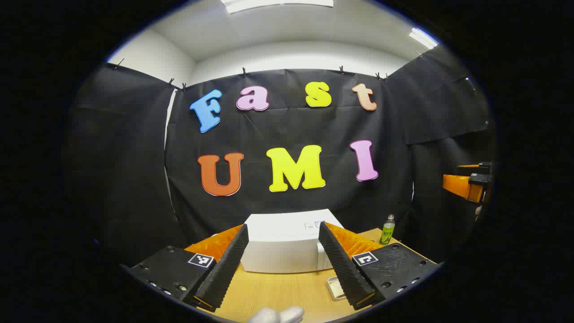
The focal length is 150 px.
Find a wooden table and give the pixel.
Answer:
(278, 291)

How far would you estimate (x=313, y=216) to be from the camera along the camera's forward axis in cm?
55.3

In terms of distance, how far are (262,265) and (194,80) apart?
4.870 ft

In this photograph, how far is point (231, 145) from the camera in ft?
2.70

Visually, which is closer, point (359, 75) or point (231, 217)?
point (231, 217)

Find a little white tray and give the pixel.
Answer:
(334, 287)

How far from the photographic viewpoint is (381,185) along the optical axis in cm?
79.7

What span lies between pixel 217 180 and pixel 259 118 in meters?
0.50

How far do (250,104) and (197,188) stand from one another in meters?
0.69

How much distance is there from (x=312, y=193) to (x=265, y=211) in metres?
0.31

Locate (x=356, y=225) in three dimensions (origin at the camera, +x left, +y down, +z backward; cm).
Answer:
(-46.5, 46.9, -78.6)

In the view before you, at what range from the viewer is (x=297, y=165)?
33.07 inches

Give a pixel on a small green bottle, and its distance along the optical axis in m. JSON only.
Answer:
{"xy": [387, 229], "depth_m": 0.463}

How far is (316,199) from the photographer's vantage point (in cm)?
83.3

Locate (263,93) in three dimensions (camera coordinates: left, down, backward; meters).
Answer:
(0.155, -0.536, -0.845)

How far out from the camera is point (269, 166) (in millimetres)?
831

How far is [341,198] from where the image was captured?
2.689 ft

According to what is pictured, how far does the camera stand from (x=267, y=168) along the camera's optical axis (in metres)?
0.83

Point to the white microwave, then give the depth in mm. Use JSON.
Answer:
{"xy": [287, 244], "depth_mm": 387}
